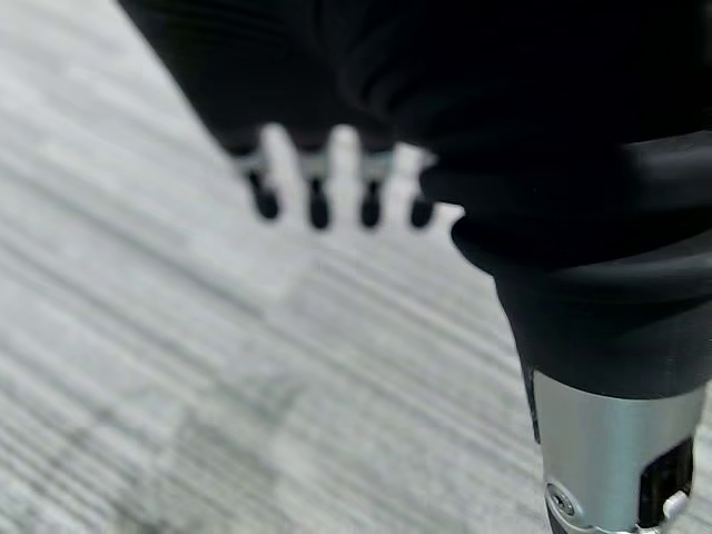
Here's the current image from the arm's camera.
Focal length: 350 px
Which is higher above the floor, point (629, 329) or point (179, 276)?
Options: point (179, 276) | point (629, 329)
point (629, 329)

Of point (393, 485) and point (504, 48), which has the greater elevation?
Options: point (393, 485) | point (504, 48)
point (504, 48)

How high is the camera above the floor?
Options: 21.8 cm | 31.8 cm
31.8 cm

